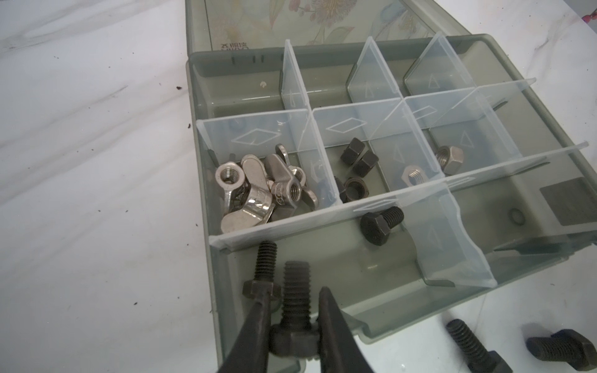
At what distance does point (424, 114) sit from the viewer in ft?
0.621

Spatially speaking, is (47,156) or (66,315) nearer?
(66,315)

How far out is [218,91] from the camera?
0.187 m

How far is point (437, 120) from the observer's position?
20.9cm

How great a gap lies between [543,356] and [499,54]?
0.248m

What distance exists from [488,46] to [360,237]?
0.233m

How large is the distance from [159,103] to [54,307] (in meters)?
0.156

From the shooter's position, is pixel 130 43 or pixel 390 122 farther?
pixel 130 43

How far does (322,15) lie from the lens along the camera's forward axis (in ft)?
0.886

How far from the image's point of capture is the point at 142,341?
13.2cm

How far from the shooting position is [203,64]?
0.532 feet

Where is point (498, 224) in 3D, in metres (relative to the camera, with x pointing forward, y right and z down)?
(0.195, 0.189, 0.038)

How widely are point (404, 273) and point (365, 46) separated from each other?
18.1 cm

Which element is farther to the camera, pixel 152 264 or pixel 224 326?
pixel 152 264

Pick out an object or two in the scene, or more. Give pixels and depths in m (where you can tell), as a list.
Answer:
- organizer box [403, 306]
- black screw [293, 342]
- wing nuts [258, 190]: 0.142 m

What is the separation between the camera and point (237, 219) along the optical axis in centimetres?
13.1

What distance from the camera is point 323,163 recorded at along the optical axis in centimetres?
13.0

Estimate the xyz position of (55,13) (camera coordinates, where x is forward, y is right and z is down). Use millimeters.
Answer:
(212, -244, -159)
